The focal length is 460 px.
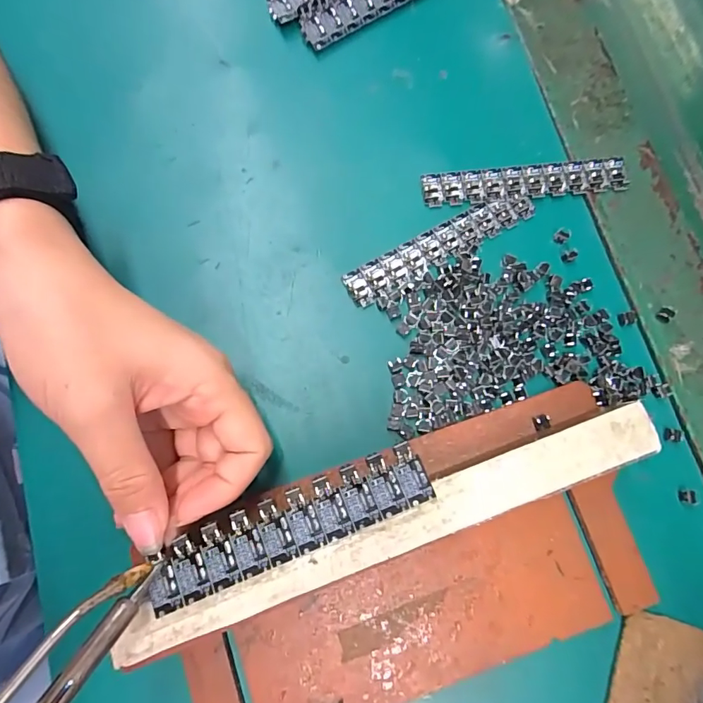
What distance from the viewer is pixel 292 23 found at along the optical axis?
0.854 feet

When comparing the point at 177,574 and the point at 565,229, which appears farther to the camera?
the point at 565,229

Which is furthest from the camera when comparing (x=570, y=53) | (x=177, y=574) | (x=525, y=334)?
(x=570, y=53)

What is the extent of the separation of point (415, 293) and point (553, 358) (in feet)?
0.244

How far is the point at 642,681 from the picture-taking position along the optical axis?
198mm

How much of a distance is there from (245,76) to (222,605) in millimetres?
263

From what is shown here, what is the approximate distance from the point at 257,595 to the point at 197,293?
0.141 meters

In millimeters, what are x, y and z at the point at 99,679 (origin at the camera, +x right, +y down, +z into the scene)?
(-102, 132, 187)

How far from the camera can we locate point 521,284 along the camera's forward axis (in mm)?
232

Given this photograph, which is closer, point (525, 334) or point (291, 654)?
point (291, 654)

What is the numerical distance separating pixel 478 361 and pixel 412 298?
4.4cm

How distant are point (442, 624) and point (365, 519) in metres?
0.068

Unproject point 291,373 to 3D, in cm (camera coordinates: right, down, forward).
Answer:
(-2.9, 1.1, 22.5)

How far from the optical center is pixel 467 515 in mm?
177

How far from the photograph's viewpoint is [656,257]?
0.240 meters

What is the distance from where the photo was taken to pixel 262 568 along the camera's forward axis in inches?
6.63

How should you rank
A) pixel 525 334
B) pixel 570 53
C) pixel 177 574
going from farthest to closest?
1. pixel 570 53
2. pixel 525 334
3. pixel 177 574

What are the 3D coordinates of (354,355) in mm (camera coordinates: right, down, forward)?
(2, 2, 228)

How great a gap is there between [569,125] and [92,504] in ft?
1.031

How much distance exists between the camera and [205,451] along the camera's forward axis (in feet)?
0.625

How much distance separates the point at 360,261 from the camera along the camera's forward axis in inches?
9.26

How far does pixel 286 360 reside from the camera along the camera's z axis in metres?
0.226

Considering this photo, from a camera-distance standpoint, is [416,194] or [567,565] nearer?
[567,565]
